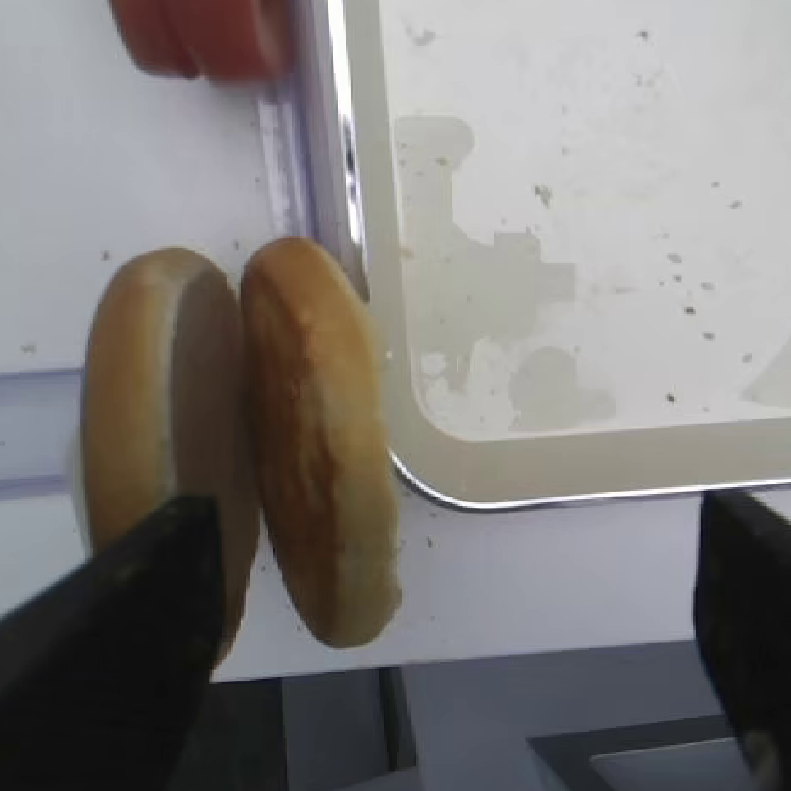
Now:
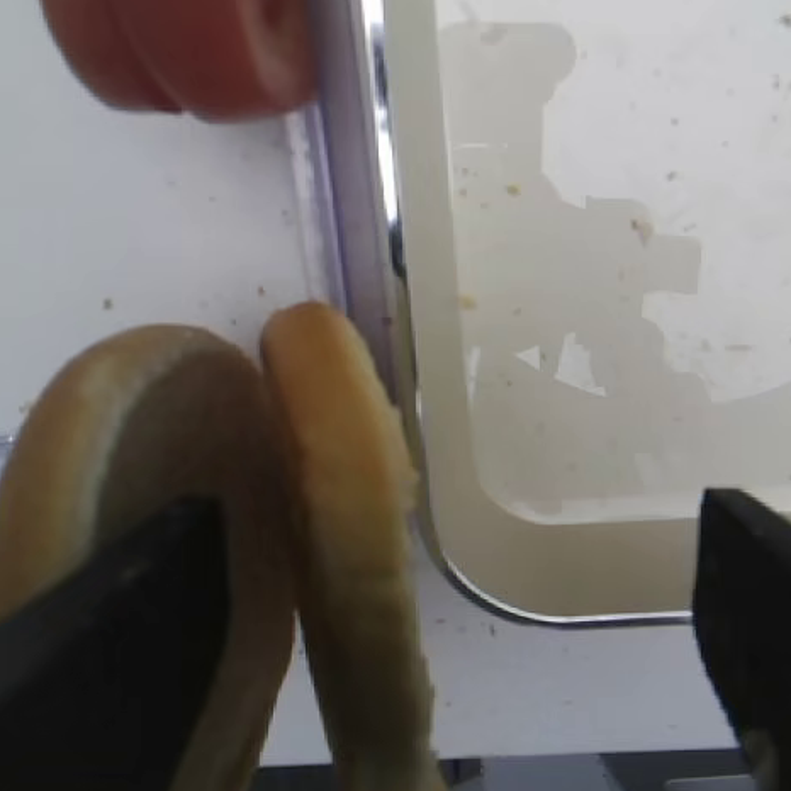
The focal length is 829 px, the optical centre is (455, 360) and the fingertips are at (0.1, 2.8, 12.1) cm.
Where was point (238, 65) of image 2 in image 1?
[245, 34]
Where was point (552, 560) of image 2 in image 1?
[481, 467]
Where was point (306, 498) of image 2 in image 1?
[306, 361]
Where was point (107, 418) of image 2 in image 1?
[168, 300]
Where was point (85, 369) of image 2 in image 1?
[140, 268]
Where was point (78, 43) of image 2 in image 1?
[129, 12]
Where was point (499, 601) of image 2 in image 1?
[440, 493]
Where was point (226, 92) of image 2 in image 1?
[234, 55]
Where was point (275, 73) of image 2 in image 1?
[268, 44]
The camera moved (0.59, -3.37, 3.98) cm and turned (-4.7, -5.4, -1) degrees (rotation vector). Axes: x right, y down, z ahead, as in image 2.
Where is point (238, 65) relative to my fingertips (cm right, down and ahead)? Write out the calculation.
In image 1: (245, 34)
Lens distortion: small
With the camera's turn undone = (245, 34) rotated by (4.7, 5.4, 1) degrees = (327, -43)
Parallax in y = -43 - 65 = -108 px
Pixels from centre = -43 - 360 = -403 px
Depth = (focal length * move down - pixels from centre * move ahead) / parallax = (829 * (-3.37) - (-403) * 3.98) / (-108) = (-2793.73 - (-1603.94)) / (-108) = -1189.79 / (-108) = 11.0 cm
Right of the camera = (x - centre x) * depth / focal length = (238 - 455) * 11.0 / 829 = -2.9 cm
Down from the camera = (y - centre y) * depth / focal length = (65 - 360) * 11.0 / 829 = -3.9 cm
Offset = (right, down, depth) - fingertips = (-2.9, -3.9, 11.0) - (0.1, 2.8, 12.1) = (-3.0, -6.7, -1.1) cm
Between the fingers? no
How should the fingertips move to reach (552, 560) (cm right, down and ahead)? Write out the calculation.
In image 1: (481, 467)
Lens distortion: small
With the camera's turn undone = (481, 467) rotated by (4.7, 5.4, 1) degrees = (558, 400)
Parallax in y = 400 - 560 = -160 px
Pixels from centre = 400 - 360 = 40 px
Depth = (focal length * move down - pixels from centre * move ahead) / parallax = (829 * (-3.37) - 40 * 3.98) / (-160) = (-2793.73 - 159.2) / (-160) = -2952.93 / (-160) = 18.5 cm
Right of the camera = (x - centre x) * depth / focal length = (552 - 455) * 18.5 / 829 = 2.2 cm
Down from the camera = (y - centre y) * depth / focal length = (560 - 360) * 18.5 / 829 = 4.5 cm
Offset = (right, down, depth) - fingertips = (2.2, 4.5, 18.5) - (0.1, 2.8, 12.1) = (2.1, 1.7, 6.4) cm
Between the fingers? no
